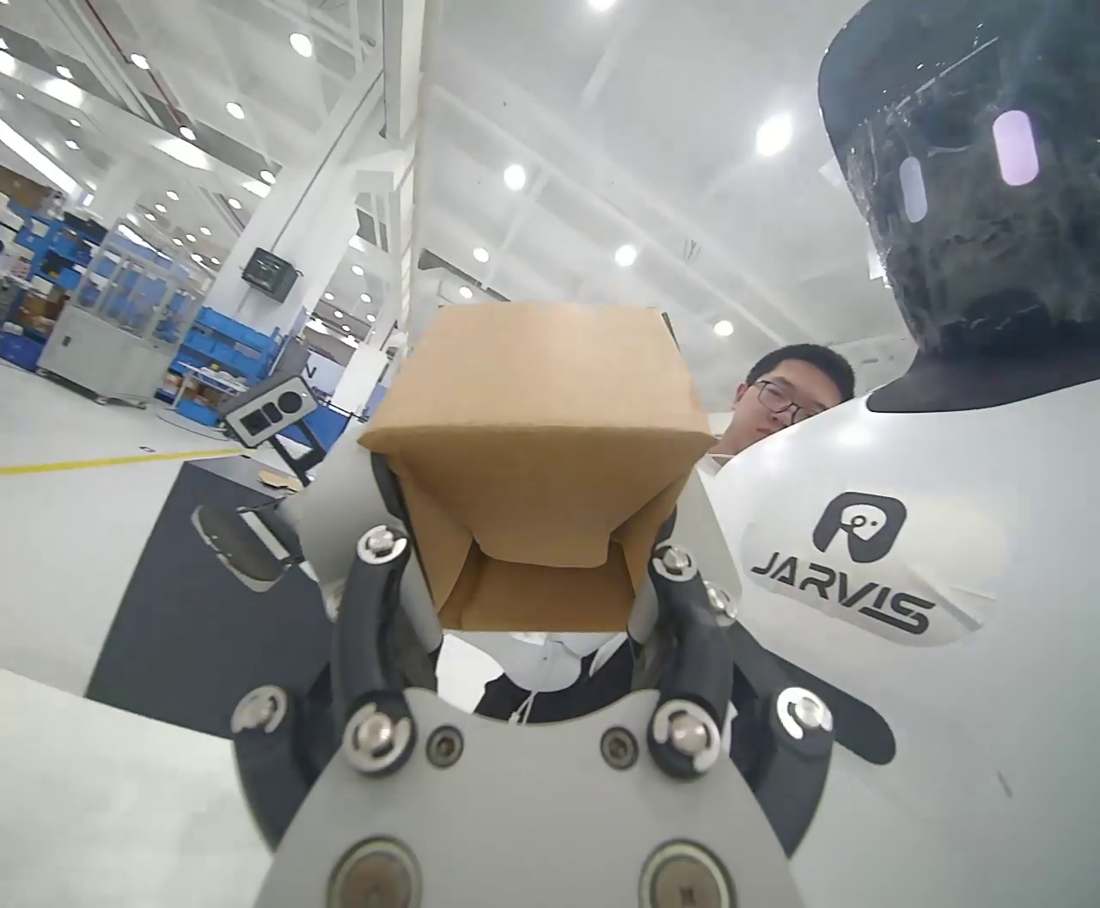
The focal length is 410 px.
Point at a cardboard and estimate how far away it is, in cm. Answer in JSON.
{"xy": [540, 436], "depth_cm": 9.2}
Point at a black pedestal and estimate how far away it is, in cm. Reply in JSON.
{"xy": [192, 638], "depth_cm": 92.5}
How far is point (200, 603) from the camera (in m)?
0.932
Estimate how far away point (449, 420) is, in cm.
9.3
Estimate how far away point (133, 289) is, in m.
4.050
